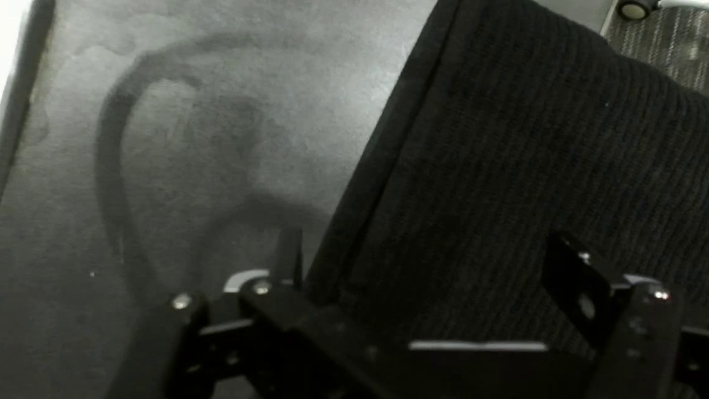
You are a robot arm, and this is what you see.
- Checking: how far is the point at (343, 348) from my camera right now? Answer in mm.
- 86mm
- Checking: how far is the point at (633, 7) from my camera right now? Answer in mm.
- 1168mm
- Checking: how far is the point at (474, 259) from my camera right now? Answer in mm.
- 206mm
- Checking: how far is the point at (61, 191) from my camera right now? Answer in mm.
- 171mm
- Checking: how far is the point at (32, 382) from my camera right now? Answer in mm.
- 178mm
